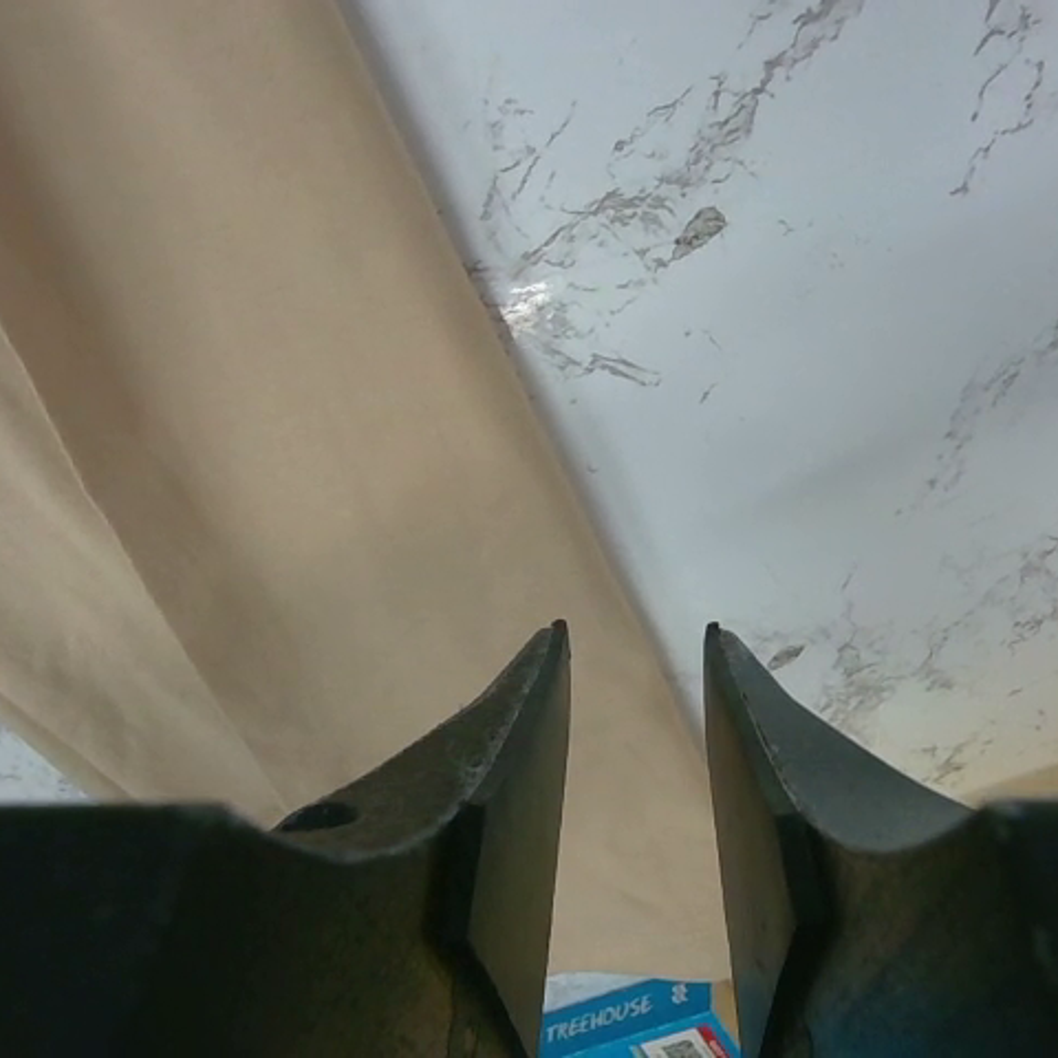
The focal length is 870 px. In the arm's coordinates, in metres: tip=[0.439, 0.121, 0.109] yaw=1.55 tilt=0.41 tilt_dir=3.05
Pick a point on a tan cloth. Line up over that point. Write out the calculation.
Tan cloth: pixel (265, 516)
Where the gripper would land: (627, 452)
Gap right in the picture ≈ -0.103 m
Gap up in the picture ≈ -0.018 m
Picture right, in the arm's axes = (cos(yaw), sin(yaw)) = (cos(1.55), sin(1.55)) = (0.021, 1.000)
Picture up, in the arm's axes = (-sin(yaw), cos(yaw)) = (-1.000, 0.021)
Move = gap right × picture right + gap up × picture up = -0.103 × (0.021, 1.000) + (-0.018) × (-1.000, 0.021) = (0.016, -0.103) m
New position = tip + move = (0.439, 0.121) + (0.016, -0.103) = (0.455, 0.018) m
Distance to move = √(0.016² + (-0.103)²) = 0.104 m
Lined up already (within 0.02 m)? 0.104 ≥ 0.02, so no
